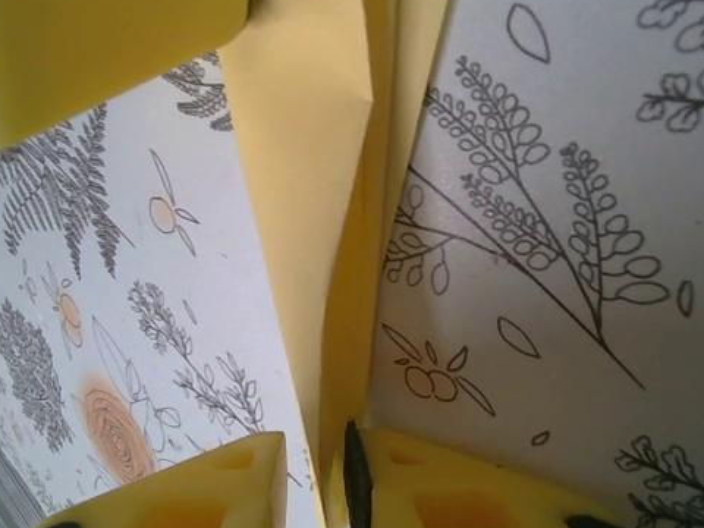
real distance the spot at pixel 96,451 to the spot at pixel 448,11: 0.179 m.
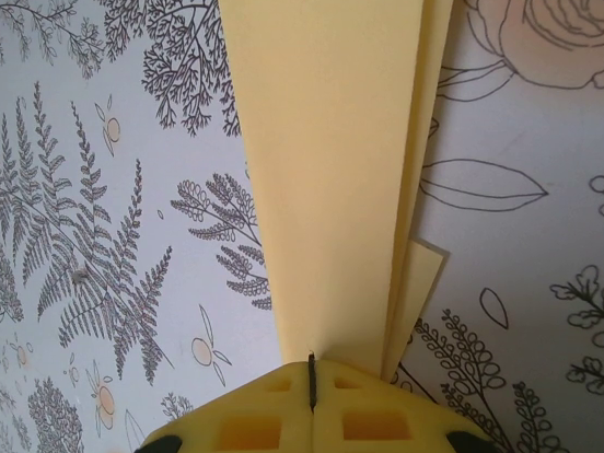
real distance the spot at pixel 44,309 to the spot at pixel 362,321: 0.162 m.
